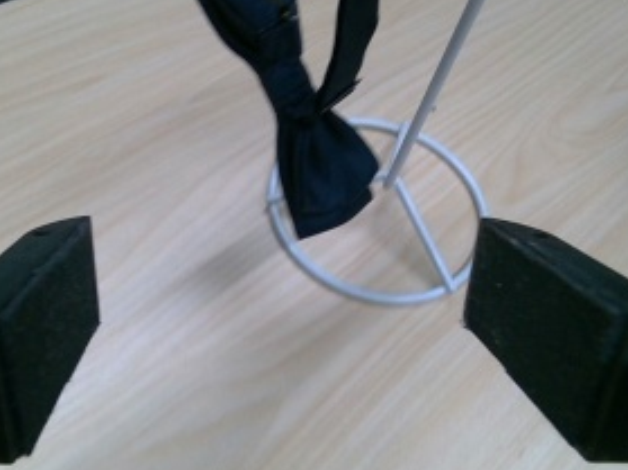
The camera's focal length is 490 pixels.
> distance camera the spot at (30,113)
about 30.1 cm
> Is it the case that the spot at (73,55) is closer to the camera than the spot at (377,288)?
no
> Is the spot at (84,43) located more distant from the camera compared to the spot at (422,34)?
no
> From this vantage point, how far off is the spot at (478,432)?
about 25.1 cm
